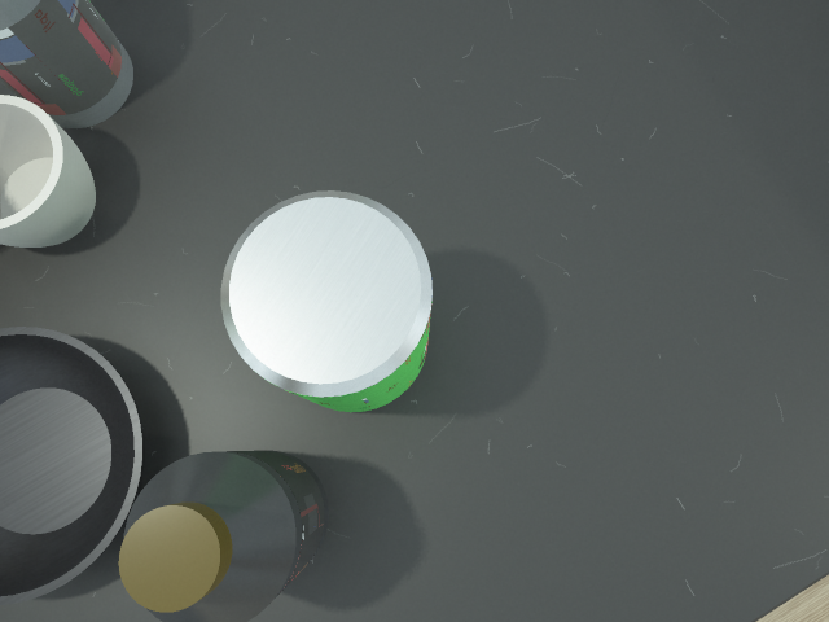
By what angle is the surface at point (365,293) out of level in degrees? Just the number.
0
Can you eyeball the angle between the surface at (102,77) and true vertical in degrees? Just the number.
0
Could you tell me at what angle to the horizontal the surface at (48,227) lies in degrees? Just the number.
85
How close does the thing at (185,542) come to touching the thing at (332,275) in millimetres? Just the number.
28
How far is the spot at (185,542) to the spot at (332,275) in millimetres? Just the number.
95
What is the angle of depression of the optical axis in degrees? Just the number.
78
